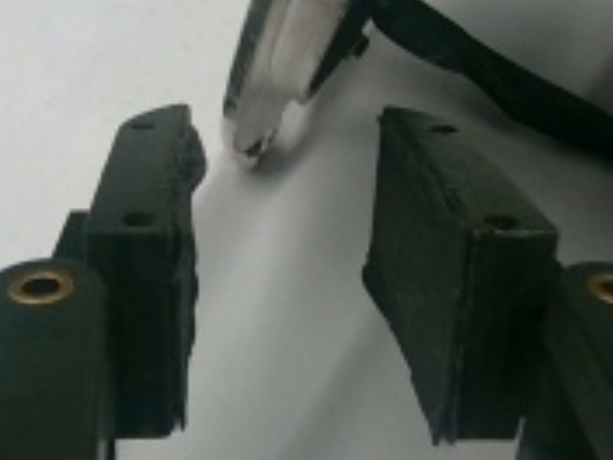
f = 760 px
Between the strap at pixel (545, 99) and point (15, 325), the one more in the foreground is point (15, 325).
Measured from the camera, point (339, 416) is fourteen centimetres away.
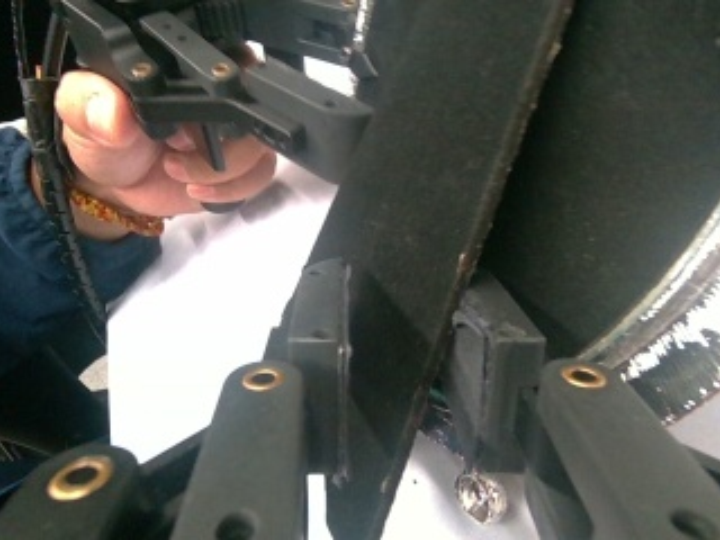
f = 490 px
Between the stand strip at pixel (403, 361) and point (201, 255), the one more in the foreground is the stand strip at pixel (403, 361).
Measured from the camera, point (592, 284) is eight centimetres away.
